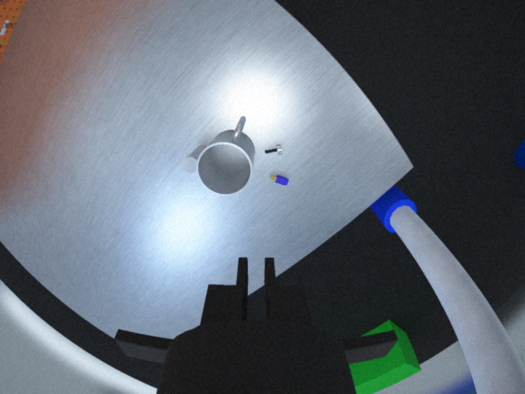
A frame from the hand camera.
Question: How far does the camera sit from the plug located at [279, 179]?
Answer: Roughly 45.8 centimeters.

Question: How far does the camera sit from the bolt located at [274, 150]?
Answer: Roughly 43.0 centimeters.

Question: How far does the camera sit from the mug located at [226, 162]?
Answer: Roughly 45.0 centimeters.

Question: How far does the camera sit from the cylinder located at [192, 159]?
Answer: Roughly 36.8 centimeters.

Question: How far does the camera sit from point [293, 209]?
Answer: Roughly 49.9 centimeters.

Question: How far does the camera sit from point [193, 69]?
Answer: Roughly 37.4 centimeters.

